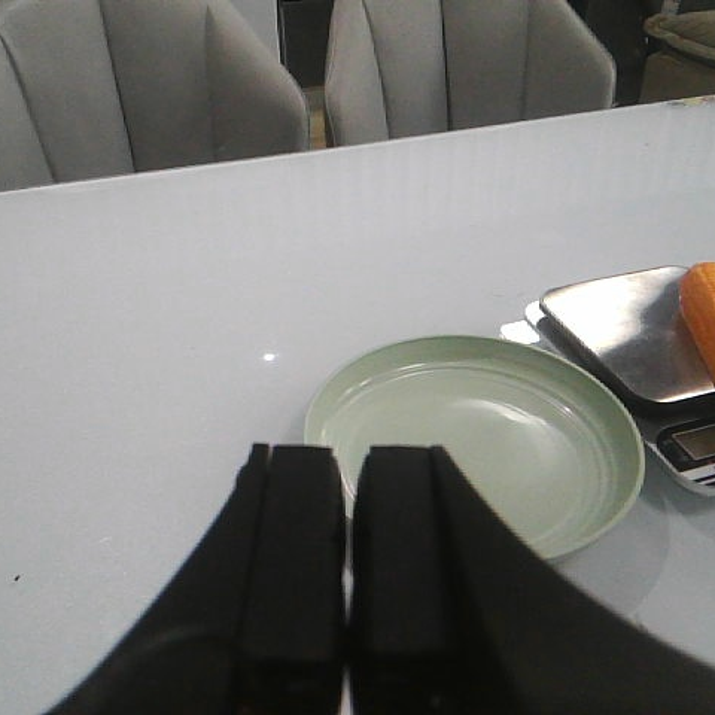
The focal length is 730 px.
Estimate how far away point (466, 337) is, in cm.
51.9
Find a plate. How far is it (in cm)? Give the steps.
Location: (534, 431)
Edge pixels: (313, 401), (643, 476)
Size in pixels = √((643 − 313)² + (476 − 401)²) = 338 px
True size ≈ 19.7 cm
Distance from the camera = focal length × true size ÷ size in pixels = 730 × 19.7 ÷ 338 = 42.5 cm
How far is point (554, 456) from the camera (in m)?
0.447
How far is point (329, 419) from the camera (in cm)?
46.7
